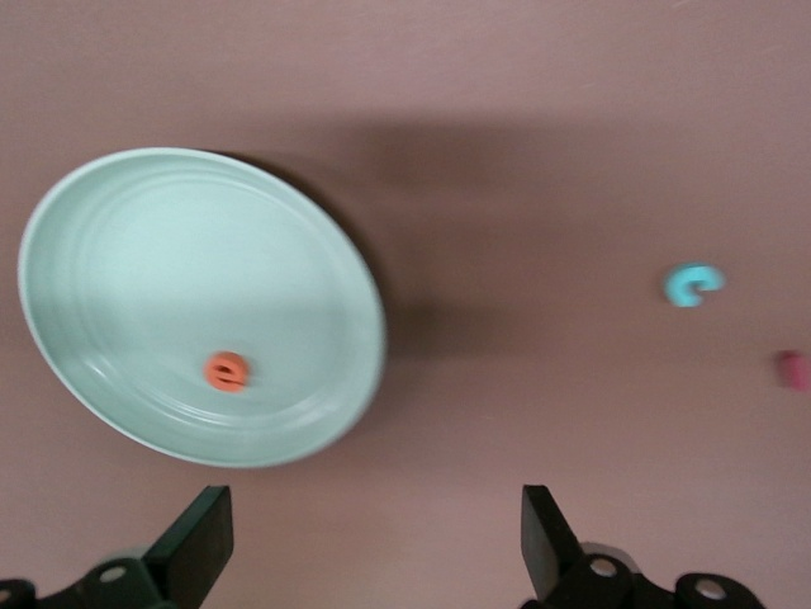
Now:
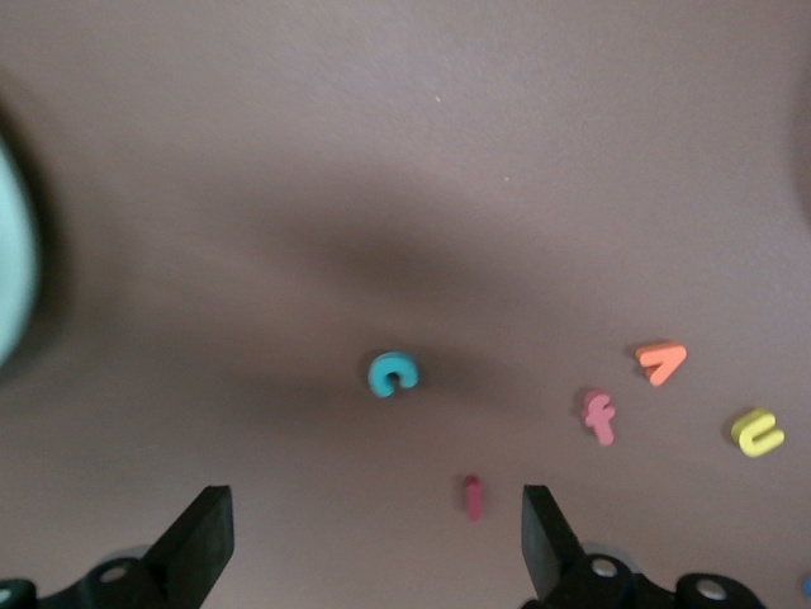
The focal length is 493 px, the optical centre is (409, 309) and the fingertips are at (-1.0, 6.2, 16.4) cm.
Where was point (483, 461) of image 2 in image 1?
[799, 336]
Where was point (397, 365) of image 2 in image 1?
[699, 274]
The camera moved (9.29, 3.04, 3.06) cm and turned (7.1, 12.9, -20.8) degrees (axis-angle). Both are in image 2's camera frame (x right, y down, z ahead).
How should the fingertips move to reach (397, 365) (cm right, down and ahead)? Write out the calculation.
Match in image 1: (699, 274)
Lens distortion: small
Without the rotation = (699, 274) rotated by (-7.1, -12.9, 20.8) degrees = (553, 412)
Parallax in x = 553 - 397 = 156 px
Pixels from centre = 553 - 409 = 144 px
Depth = (focal length × move right - pixels from centre × move ahead) / parallax = (493 × 9.29 - 144 × 3.06) / 156 = (4579.97 - 440.64) / 156 = 4139.33 / 156 = 26.5 cm
Right of the camera = (x - centre x) × depth / focal length = (397 - 409) × 26.5 / 493 = -0.6 cm
Down from the camera = (y - centre y) × depth / focal length = (365 - 309) × 26.5 / 493 = 3.0 cm
Offset = (right, down, depth) - fingertips = (-0.6, 3.0, 26.5) - (-1.0, 6.2, 16.4) = (0.4, -3.2, 10.1) cm
Between the fingers? no
